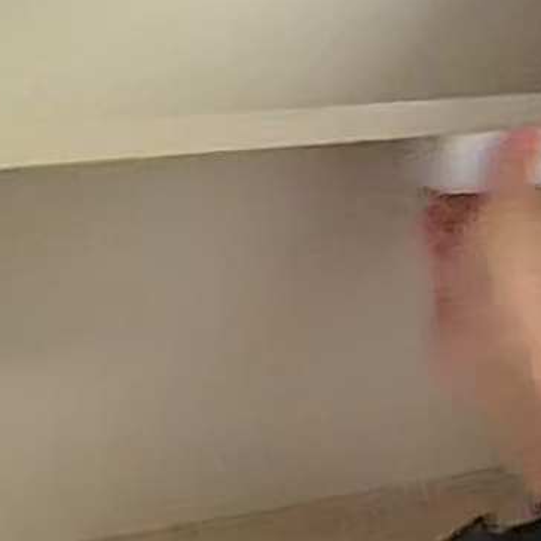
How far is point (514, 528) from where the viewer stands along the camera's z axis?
403 mm

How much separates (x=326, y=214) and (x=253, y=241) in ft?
0.155

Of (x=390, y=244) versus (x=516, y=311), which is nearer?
(x=516, y=311)

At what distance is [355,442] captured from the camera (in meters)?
0.582

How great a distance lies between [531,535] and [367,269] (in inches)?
8.16

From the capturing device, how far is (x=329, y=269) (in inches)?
22.89

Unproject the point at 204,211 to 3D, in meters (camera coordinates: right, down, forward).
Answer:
(-0.040, -0.035, 0.593)

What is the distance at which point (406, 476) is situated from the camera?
572 mm

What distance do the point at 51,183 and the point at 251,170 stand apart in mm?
121

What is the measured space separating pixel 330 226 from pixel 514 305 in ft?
0.596

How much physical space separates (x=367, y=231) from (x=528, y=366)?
0.595 feet

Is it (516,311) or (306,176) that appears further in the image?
(306,176)

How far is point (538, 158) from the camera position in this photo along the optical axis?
0.461m

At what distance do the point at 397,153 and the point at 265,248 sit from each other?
0.097 meters

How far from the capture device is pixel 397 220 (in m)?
0.560

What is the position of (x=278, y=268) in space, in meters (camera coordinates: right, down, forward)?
(0.005, -0.001, 0.589)

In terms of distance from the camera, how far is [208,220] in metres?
0.593

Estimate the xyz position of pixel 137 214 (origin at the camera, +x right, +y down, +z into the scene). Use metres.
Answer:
(-0.081, -0.034, 0.596)

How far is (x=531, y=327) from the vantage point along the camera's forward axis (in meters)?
0.407

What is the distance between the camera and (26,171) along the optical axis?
583 millimetres
